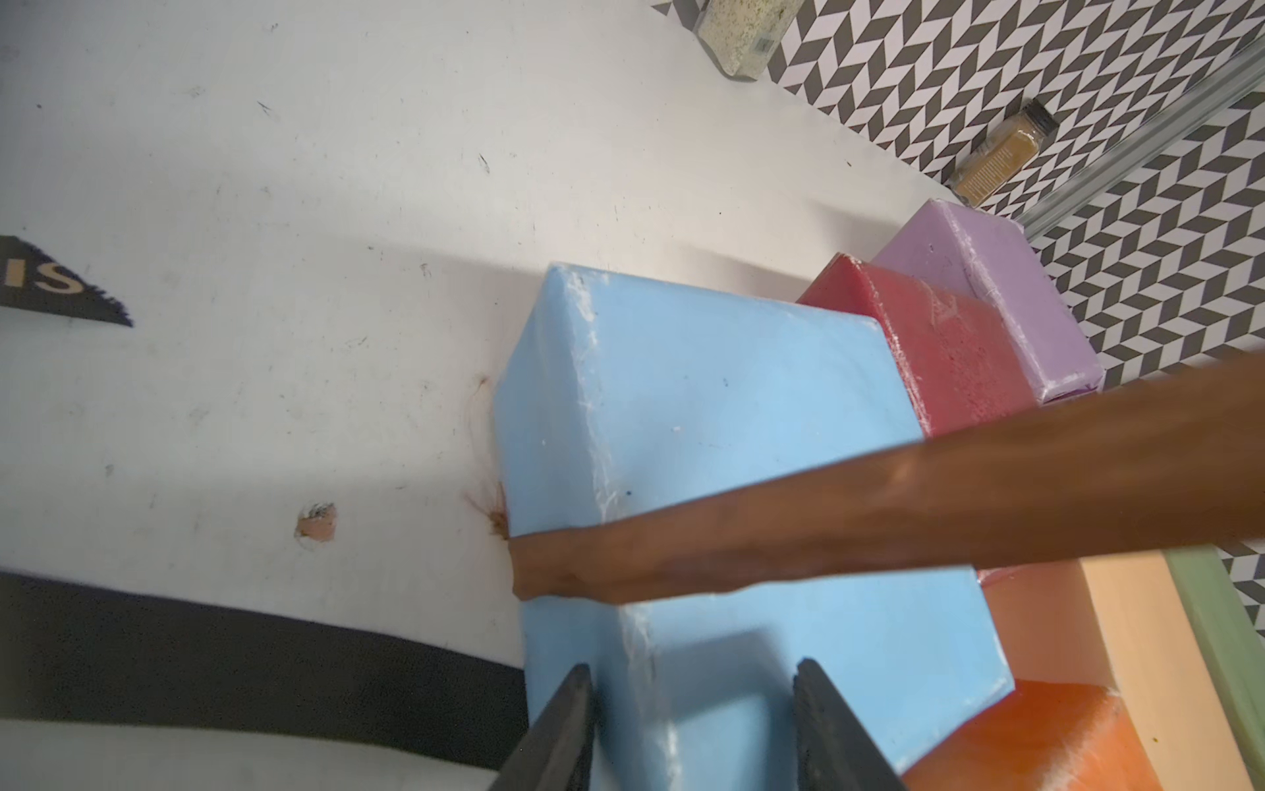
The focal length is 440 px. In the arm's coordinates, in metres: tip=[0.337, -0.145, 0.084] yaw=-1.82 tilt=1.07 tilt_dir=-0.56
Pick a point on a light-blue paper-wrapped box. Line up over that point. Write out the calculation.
Light-blue paper-wrapped box: pixel (718, 412)
Going straight down, the gripper lands at: (657, 663)
Offset right in the picture ≈ 0.014 m
Offset up in the picture ≈ 0.056 m
Picture right, in the arm's axes = (cos(yaw), sin(yaw)) = (cos(-1.82), sin(-1.82)) = (-0.247, -0.969)
Picture up, in the arm's axes = (-sin(yaw), cos(yaw)) = (0.969, -0.247)
Move = offset right * picture right + offset up * picture up = 0.014 * (-0.247, -0.969) + 0.056 * (0.969, -0.247) = (0.051, -0.027) m
New position = tip + move = (0.337, -0.145) + (0.051, -0.027) = (0.388, -0.172) m
Distance to move = sqrt(0.051^2 + (-0.027)^2) = 0.058 m
Lined up before moving (within 0.02 m)? 0.058 >= 0.02, so no
